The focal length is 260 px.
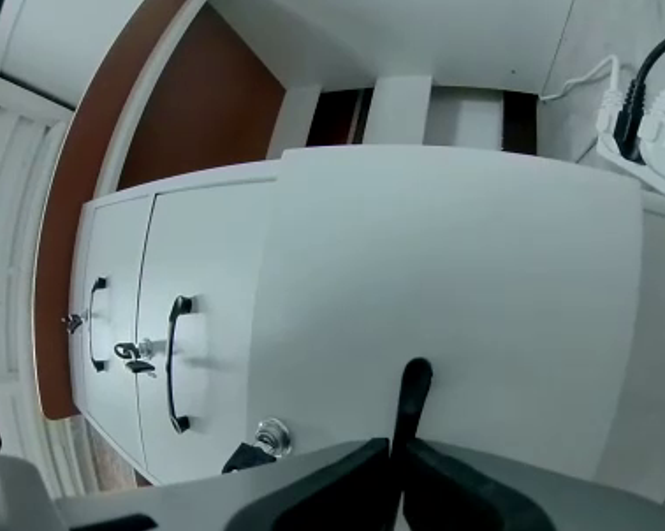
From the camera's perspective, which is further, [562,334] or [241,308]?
[241,308]

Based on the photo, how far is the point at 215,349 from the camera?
0.19 m

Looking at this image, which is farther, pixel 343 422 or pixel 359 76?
pixel 359 76

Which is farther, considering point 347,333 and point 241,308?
point 241,308

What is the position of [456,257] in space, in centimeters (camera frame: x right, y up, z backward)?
(5.7, 0.5, -11.5)

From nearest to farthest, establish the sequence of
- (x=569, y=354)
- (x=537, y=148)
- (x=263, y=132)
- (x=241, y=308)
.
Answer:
(x=569, y=354) → (x=241, y=308) → (x=537, y=148) → (x=263, y=132)

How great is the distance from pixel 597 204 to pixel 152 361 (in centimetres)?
35.8

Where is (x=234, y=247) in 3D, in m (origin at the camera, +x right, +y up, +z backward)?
(-0.071, 0.014, -0.196)

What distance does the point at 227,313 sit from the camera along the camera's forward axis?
191 mm

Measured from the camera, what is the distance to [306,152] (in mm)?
154

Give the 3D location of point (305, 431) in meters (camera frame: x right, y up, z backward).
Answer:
(-0.017, -0.084, -0.122)

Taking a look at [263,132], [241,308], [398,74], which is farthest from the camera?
[263,132]

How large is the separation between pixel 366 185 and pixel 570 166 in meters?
0.11

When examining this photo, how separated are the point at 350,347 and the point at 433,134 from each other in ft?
2.40

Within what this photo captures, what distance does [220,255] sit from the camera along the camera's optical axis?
20.2cm

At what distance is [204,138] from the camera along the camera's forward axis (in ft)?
1.90

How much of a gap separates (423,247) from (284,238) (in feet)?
0.24

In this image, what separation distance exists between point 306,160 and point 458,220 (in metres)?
0.09

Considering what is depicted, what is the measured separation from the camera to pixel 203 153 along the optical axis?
1.918ft

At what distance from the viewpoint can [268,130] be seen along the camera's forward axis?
2.490ft

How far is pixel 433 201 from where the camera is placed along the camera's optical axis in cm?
12.4

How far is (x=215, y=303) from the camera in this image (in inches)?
7.80

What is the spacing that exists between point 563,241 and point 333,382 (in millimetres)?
135
